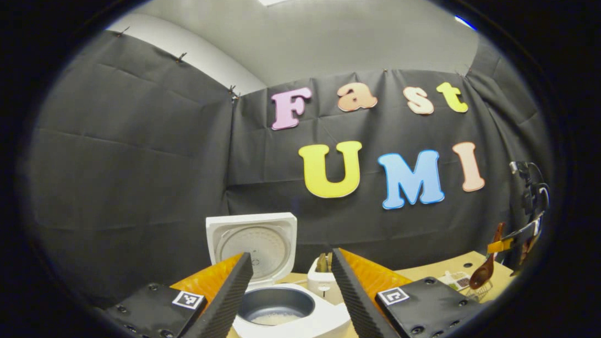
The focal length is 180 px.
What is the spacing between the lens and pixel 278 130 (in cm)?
115.3

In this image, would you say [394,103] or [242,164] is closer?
[394,103]

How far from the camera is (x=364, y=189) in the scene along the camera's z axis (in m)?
0.878

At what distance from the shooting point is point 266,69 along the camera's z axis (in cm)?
247.5

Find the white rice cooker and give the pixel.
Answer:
[291, 330]

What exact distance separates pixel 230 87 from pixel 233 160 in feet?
2.878

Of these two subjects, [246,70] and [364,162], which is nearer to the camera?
[364,162]

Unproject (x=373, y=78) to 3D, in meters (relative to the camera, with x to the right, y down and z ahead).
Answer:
(0.520, -0.716, 0.999)

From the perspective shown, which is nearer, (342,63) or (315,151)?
(315,151)

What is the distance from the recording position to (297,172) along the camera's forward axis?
3.329 ft

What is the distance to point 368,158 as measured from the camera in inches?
35.72

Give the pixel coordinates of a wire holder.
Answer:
(477, 293)

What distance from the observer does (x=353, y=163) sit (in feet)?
3.003

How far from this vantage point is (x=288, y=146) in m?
1.089

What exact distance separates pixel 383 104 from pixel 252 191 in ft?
3.417

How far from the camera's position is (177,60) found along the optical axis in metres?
0.752

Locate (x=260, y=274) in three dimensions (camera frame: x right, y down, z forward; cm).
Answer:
(-12.0, 37.5, 44.8)

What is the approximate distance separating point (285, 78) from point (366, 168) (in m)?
2.606

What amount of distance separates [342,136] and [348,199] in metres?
0.410
